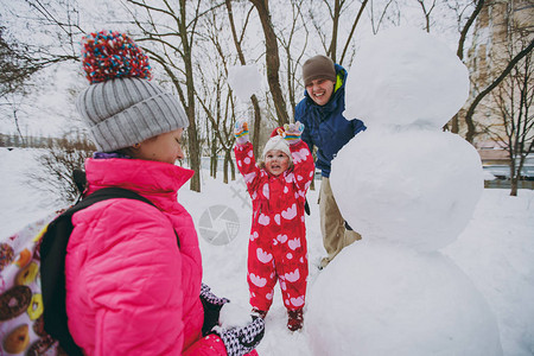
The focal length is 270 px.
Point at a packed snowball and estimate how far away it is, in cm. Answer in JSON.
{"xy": [406, 81], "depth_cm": 79.9}
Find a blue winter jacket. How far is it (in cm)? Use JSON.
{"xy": [326, 124], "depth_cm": 175.4}
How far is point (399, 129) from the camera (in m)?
0.85
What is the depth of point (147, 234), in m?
0.67
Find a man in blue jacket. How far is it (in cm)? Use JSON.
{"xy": [328, 141], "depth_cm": 180.1}
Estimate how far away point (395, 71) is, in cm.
80.5
